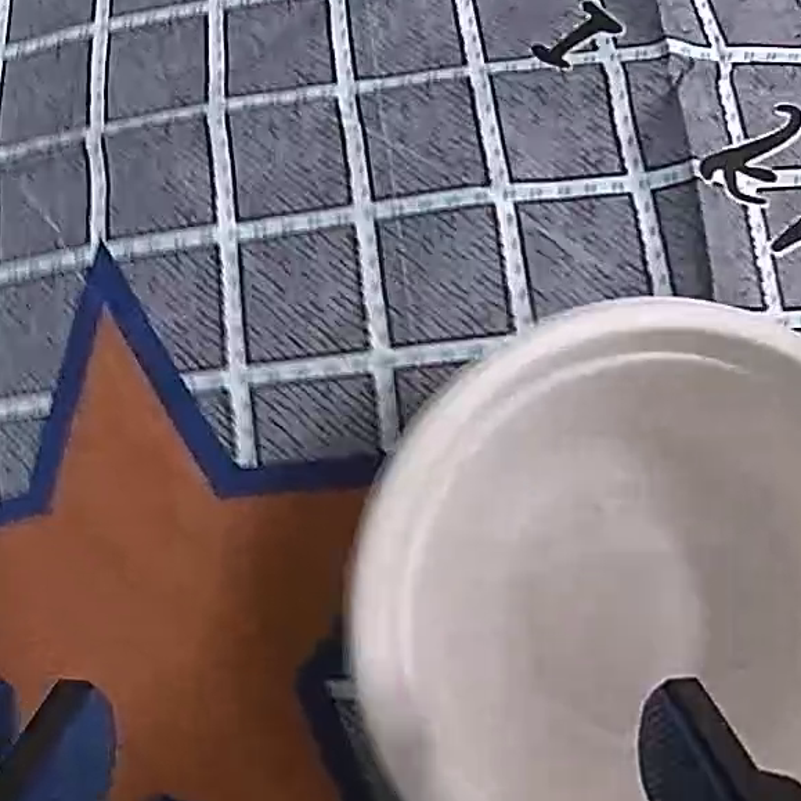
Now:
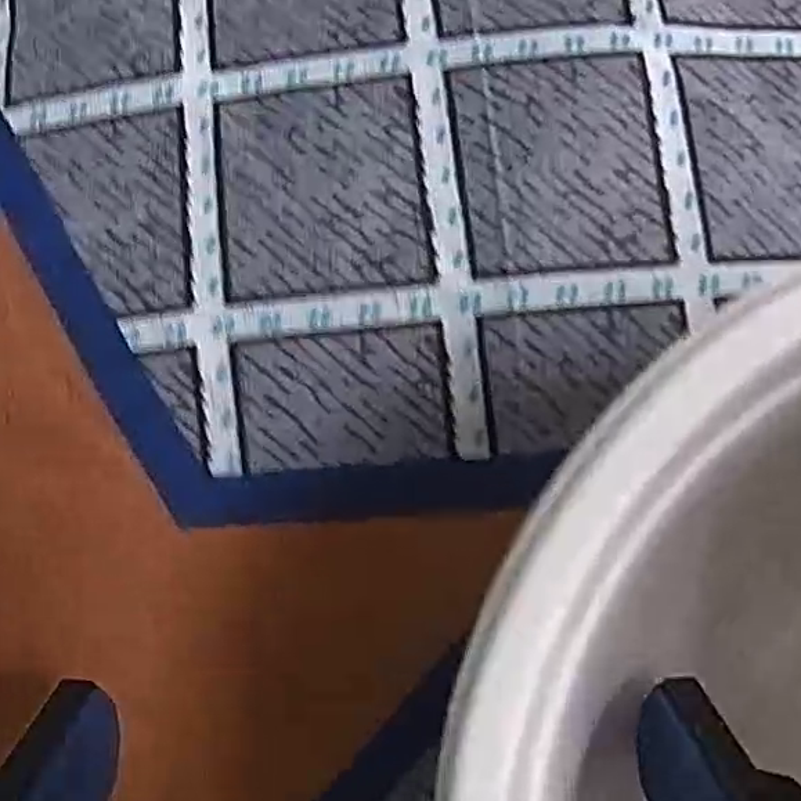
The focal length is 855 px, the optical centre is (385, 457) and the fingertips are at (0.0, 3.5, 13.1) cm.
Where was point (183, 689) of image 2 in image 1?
[216, 604]
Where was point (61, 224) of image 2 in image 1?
[146, 317]
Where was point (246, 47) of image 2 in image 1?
[256, 208]
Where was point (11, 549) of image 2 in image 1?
[112, 517]
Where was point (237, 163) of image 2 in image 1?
[252, 281]
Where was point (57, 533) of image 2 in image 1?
[142, 506]
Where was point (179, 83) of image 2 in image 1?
[215, 230]
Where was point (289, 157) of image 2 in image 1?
[283, 276]
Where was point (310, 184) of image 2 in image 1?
[295, 293]
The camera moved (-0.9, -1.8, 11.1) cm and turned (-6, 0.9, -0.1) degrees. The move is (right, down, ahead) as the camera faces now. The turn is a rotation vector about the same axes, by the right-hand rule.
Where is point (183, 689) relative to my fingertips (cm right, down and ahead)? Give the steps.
In image 1: (216, 604)
Lens distortion: small
Corrected for the turn = (216, 604) rotated by (6, -0.9, 0.1) degrees = (204, 513)
Shift in y = 513 - 689 = -176 px
Pixels from centre = 513 - 457 = 56 px
Depth = (focal length * move down - pixels from centre * move ahead) / shift = (855 * (-1.8) - 56 * 11.1) / (-176) = (-1539 - 621.6) / (-176) = -2160.6 / (-176) = 12.3 cm
Right of the camera: about -3.0 cm
Down from the camera: about 3.5 cm
Offset = (right, down, depth) - fingertips = (-3.0, 3.5, 12.3) - (0.0, 3.5, 13.1) = (-3.0, 0.0, -0.8) cm
Would the fingertips close on that exact spot? maybe
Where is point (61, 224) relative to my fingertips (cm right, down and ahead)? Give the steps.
In image 1: (146, 317)
Lens distortion: too large to triangulate
Depth: about 12.3 cm
Right of the camera: about -5.1 cm
Down from the camera: about -3.6 cm
Offset = (right, down, depth) - fingertips = (-5.1, -3.6, 12.3) - (0.0, 3.5, 13.1) = (-5.1, -7.1, -0.8) cm
Would the fingertips close on that exact spot? no
